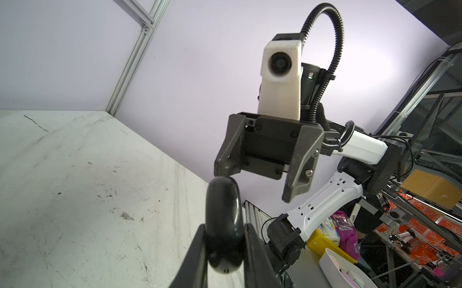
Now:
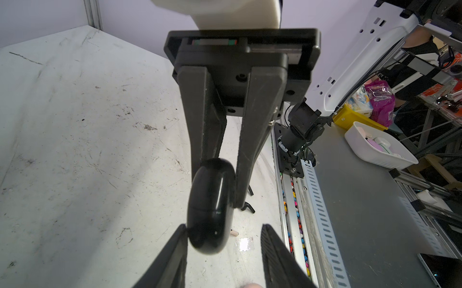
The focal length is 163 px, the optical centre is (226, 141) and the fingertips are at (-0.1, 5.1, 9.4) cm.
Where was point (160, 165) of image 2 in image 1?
[124, 268]
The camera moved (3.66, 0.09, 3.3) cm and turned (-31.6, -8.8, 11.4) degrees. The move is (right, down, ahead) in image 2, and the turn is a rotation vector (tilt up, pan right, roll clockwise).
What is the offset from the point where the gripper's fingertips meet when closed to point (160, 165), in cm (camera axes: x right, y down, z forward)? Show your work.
In image 1: (124, 268)
Lens distortion: small, but non-square pixels can throw off triangulation
Depth by eye: about 32.5 cm
Right of the camera: about -13.1 cm
Down from the camera: about 4.4 cm
Offset = (right, down, depth) - fingertips = (-13.1, 4.4, 32.5) - (-0.1, 5.1, 9.4) = (-13.0, -0.7, 23.1) cm
If I closed now, would that point be between the fingertips? no
